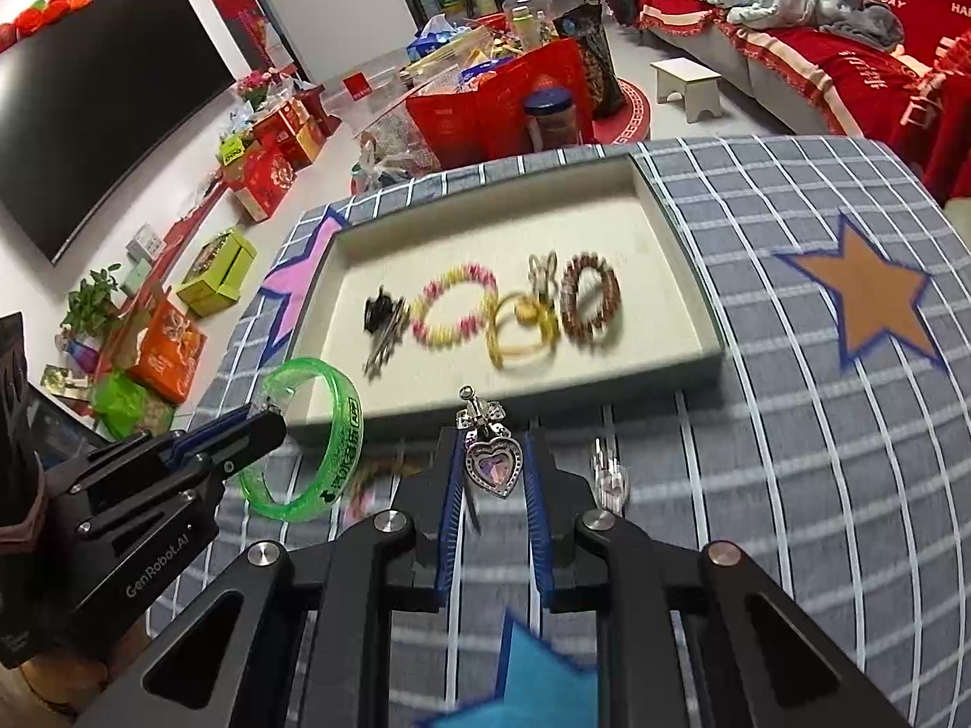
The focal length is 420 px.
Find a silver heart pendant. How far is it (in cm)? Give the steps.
Location: (495, 463)
Opposite edges: (481, 487), (506, 436)
Span in the image = √((506 - 481)² + (487 - 436)²) = 57 px
Actual span ≈ 1.8 cm
Depth = focal length · actual span / span in the image = 420 · 1.8 / 57 = 13.3 cm
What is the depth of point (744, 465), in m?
0.184
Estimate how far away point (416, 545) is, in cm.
7.5
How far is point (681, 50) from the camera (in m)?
1.702
